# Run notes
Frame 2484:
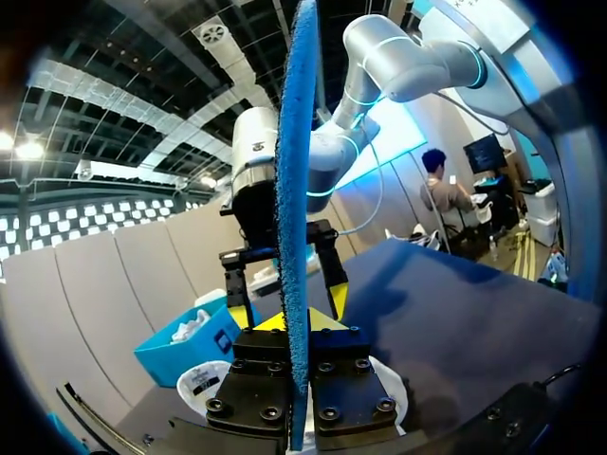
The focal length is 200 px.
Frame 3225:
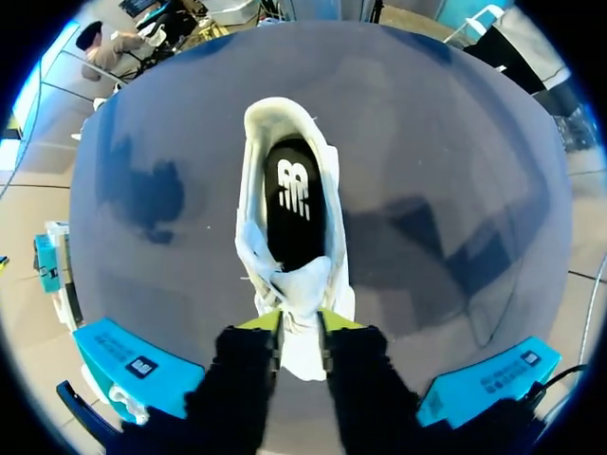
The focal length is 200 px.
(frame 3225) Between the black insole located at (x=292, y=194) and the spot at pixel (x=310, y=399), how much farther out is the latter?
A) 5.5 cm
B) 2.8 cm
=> A
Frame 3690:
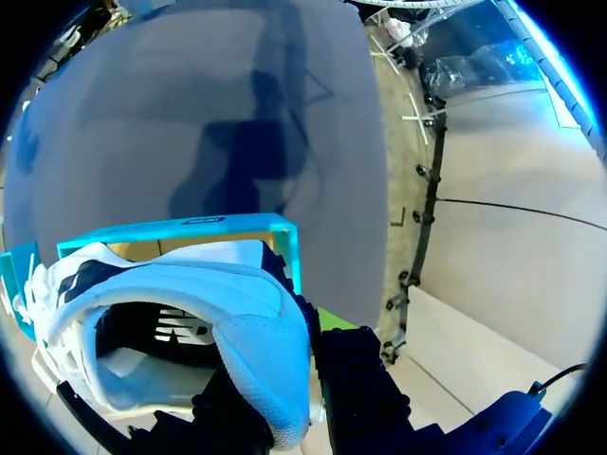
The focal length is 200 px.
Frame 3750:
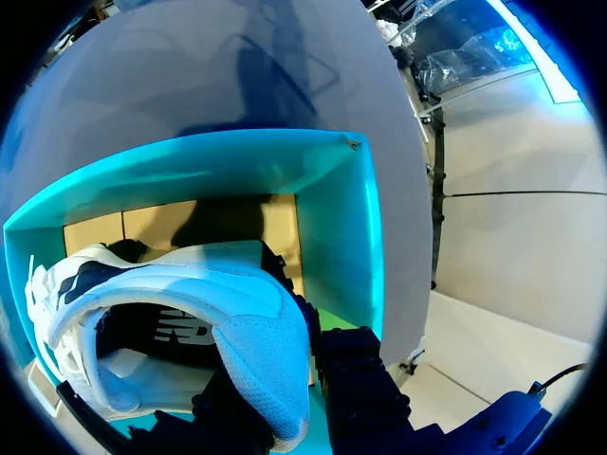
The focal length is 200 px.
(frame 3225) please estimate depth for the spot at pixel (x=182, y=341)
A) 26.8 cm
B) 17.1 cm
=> A
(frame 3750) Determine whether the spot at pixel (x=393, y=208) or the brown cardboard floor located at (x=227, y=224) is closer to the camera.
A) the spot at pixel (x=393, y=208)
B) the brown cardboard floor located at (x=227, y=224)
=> B
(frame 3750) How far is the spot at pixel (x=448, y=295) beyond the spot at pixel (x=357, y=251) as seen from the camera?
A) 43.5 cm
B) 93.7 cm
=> B
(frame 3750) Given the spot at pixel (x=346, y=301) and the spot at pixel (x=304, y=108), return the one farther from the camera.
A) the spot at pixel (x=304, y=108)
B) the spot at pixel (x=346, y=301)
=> A
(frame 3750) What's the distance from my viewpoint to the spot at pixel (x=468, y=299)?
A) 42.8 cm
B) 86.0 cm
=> B
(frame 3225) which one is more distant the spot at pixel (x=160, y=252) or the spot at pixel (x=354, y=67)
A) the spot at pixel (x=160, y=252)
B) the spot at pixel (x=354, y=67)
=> A
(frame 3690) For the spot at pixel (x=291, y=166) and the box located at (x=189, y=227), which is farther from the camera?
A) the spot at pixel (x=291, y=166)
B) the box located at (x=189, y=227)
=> A
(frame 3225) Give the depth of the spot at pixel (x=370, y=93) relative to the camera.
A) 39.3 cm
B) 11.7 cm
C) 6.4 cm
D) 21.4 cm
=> D
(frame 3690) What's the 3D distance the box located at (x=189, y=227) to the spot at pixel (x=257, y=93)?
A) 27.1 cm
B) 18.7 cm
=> A
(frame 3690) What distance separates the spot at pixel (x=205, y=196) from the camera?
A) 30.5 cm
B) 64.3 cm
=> A
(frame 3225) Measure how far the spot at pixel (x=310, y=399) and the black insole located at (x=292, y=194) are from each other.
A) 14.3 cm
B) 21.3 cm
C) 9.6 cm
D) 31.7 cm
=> D
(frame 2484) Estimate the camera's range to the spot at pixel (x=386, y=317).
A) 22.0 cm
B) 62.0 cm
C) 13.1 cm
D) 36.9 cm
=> D
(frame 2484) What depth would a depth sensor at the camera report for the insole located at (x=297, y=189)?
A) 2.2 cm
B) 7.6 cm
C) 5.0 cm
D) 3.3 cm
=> C
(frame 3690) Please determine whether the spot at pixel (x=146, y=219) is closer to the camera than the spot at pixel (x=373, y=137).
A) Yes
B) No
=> A
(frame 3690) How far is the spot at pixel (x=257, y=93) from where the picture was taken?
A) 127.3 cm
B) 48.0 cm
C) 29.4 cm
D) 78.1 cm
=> C
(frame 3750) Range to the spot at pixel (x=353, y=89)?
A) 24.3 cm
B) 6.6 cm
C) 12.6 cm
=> A
